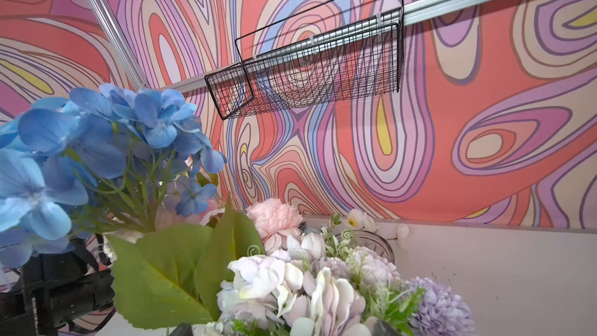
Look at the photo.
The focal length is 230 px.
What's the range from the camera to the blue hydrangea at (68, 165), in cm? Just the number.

14.5

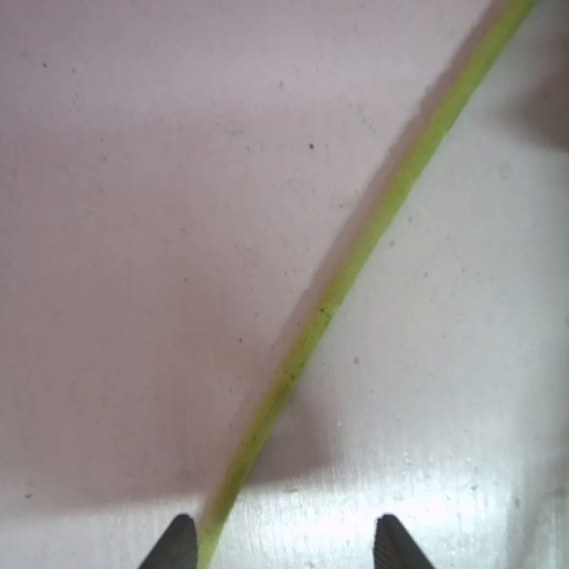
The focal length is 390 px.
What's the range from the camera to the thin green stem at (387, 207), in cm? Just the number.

10.6

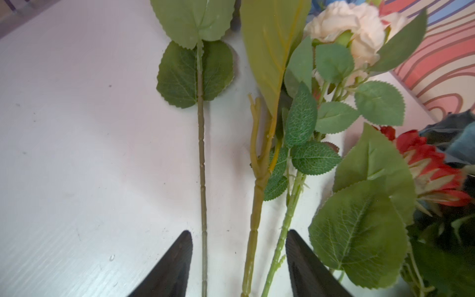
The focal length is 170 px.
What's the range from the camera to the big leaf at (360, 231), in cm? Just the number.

14.9

